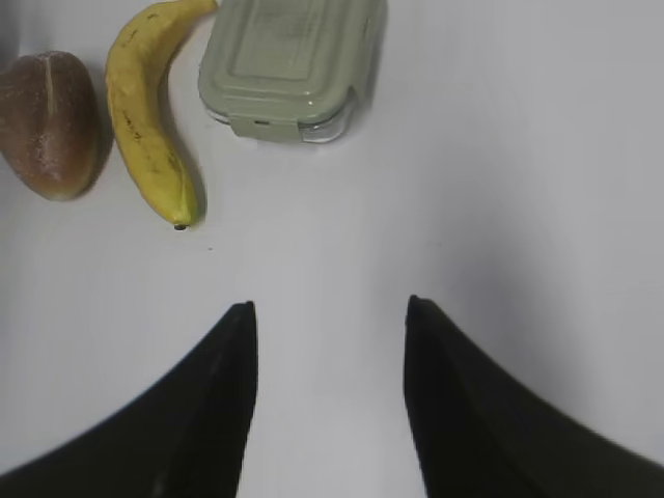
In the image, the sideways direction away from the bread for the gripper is right.
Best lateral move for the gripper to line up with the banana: left.
